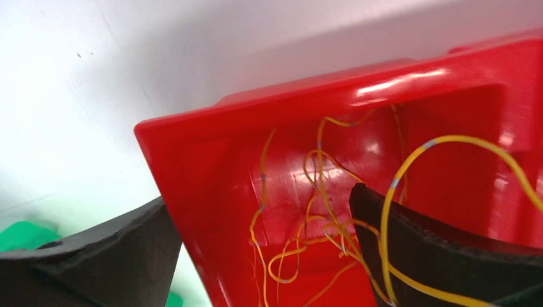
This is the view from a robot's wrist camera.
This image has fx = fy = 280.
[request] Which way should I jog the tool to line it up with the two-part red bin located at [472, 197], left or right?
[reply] Right
